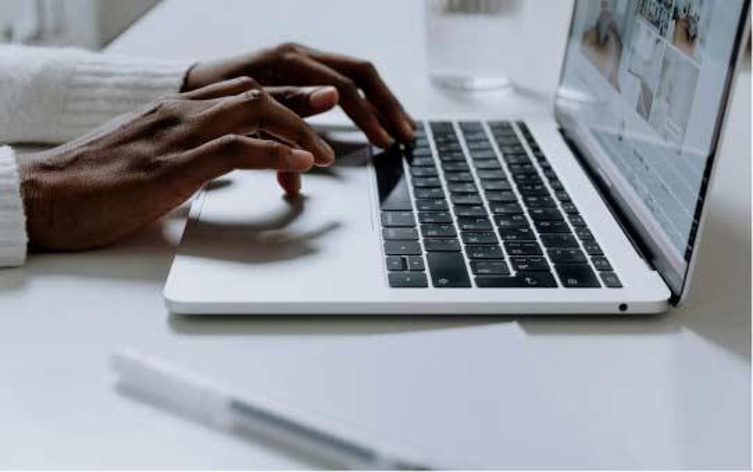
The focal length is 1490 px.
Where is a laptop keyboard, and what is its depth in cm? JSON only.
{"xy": [482, 215], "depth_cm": 67.6}
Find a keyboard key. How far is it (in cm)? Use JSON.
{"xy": [517, 281], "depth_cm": 61.3}
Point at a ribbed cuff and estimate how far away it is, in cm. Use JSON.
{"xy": [114, 90], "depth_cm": 77.9}
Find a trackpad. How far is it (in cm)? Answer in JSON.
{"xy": [286, 229], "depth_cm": 66.1}
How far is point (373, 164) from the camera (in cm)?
75.1
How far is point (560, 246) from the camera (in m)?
0.644
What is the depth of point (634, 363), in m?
0.580
